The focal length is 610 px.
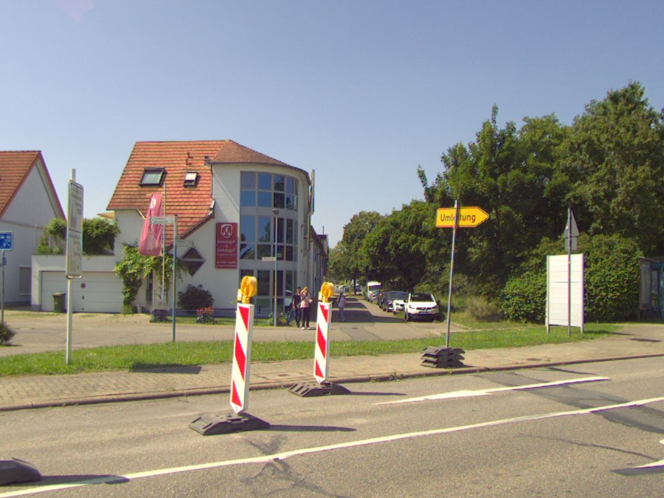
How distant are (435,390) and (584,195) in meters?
22.6

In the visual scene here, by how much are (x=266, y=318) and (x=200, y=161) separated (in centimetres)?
1215

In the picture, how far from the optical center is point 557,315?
1990 cm

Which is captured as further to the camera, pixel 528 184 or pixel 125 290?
pixel 125 290

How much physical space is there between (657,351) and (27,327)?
19.1m

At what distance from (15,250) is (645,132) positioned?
114 feet

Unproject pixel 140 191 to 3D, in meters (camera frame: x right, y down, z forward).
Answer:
(-10.88, -3.15, 33.53)

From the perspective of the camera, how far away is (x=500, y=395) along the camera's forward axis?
27.4ft

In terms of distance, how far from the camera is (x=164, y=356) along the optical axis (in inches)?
423

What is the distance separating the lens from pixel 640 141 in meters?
28.1

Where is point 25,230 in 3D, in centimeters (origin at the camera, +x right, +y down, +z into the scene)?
(-2007, -120, 3783)

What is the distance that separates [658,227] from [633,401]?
1125 inches

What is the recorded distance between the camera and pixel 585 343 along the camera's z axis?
15373mm

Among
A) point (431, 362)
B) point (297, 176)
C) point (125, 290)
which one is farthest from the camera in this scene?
point (297, 176)

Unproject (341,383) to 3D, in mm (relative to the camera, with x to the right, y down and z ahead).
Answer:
(121, 1906, 8986)

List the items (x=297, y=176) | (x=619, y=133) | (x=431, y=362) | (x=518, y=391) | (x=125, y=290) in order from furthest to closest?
(x=297, y=176), (x=125, y=290), (x=619, y=133), (x=431, y=362), (x=518, y=391)

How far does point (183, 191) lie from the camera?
110 feet

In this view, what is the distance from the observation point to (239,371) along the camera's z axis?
6201mm

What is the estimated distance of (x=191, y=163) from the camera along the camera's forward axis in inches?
1398

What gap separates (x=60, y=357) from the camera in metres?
10.2

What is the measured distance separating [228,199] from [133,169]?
21.9 ft

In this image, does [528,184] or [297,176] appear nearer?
[528,184]

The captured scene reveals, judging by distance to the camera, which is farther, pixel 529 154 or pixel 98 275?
pixel 98 275
